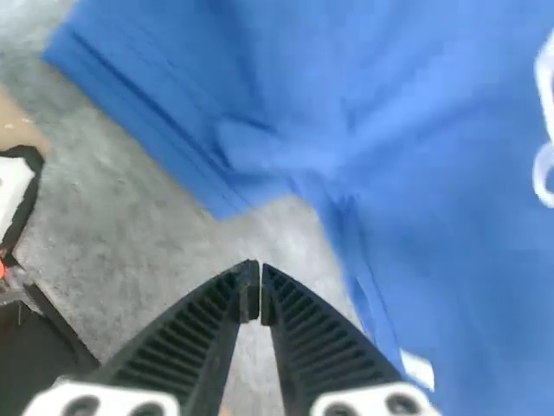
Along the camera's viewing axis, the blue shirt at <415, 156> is 0.187 m out.
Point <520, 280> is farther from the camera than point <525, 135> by 0.031 m.
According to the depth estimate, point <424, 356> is 0.236 m from the camera.
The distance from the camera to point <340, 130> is 0.182 m.
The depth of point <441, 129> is 0.182 m.
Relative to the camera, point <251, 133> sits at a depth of 0.183 m.
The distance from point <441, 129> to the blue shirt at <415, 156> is 0.016 m.
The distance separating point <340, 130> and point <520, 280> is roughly 0.131 m.
